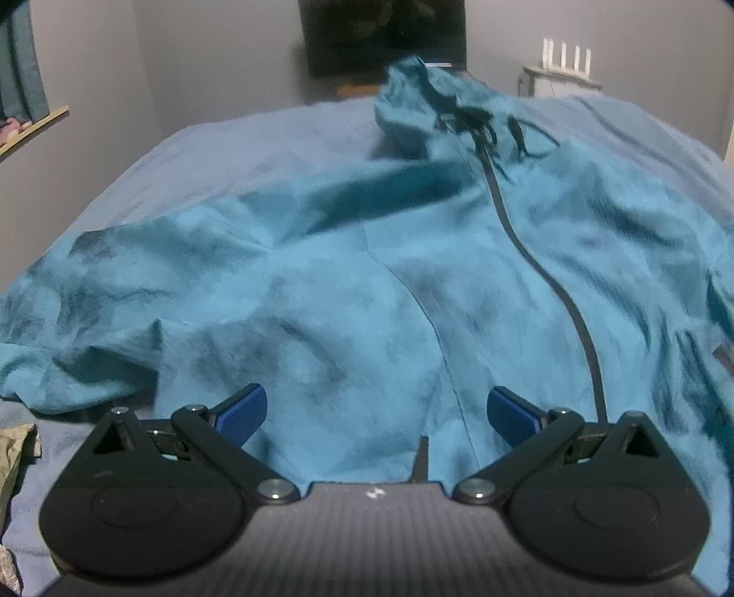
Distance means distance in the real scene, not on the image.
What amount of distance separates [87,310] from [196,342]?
9.01 inches

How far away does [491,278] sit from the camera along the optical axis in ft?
0.919

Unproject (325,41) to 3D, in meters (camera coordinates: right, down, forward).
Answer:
(-0.245, -1.388, 1.420)

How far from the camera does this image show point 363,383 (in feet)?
0.644

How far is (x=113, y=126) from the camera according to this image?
1445 mm

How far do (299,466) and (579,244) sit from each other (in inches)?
13.99

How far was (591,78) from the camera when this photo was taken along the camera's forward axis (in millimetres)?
1421

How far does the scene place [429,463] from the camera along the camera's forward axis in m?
0.178

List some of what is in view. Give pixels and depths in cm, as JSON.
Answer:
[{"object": "bunched hood", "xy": [413, 92], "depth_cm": 55.7}, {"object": "dark screen", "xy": [380, 36], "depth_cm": 138.7}, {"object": "white router", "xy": [564, 57], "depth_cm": 136.1}, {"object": "dark zipper", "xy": [542, 271], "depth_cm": 31.1}, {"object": "teal zip-up jacket", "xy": [413, 275], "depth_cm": 26.1}, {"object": "pale blue blanket", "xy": [229, 152], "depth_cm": 63.1}]

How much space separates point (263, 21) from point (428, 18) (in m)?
0.950

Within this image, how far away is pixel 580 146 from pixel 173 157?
0.844m

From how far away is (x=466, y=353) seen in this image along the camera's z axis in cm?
21.3

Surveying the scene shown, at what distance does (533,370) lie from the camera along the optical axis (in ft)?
0.764

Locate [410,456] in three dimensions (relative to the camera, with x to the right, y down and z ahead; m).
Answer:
(0.022, 0.085, 0.179)

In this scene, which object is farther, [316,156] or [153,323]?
[316,156]

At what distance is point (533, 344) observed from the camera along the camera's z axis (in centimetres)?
24.4

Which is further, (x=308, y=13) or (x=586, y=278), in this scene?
(x=308, y=13)

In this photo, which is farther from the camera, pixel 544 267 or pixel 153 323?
pixel 544 267
